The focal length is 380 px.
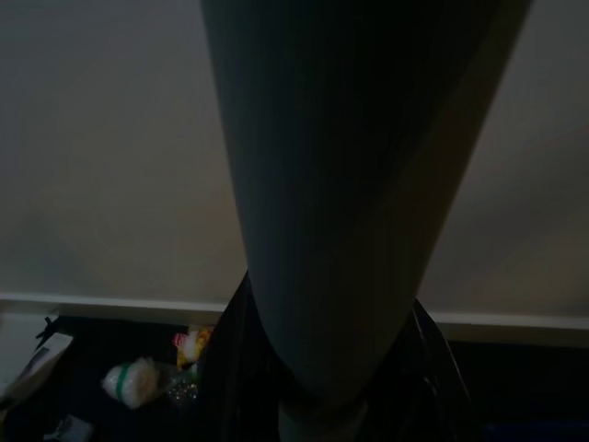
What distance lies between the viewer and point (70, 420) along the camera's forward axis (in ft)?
2.463

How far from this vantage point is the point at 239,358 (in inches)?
2.45

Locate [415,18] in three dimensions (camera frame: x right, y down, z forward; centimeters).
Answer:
(1.2, -2.1, 3.8)

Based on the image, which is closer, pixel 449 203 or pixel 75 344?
pixel 449 203

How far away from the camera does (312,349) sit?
0.202 feet

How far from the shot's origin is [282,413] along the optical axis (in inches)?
2.99

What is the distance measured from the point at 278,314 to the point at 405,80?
0.131ft

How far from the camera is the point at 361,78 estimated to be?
41 millimetres

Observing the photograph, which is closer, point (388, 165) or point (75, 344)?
point (388, 165)

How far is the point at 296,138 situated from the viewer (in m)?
0.046

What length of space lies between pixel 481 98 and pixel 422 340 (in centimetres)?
4.5

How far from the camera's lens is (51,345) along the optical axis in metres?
0.833

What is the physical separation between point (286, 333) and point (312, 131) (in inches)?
1.36

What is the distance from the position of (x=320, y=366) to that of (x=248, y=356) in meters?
0.012

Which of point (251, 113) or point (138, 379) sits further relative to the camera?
point (138, 379)

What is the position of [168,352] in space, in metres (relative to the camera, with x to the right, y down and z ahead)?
(-0.277, 0.284, 0.807)

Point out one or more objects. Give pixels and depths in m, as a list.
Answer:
- grey broom handle [323,230]: 0.052 m

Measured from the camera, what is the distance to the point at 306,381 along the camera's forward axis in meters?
0.067
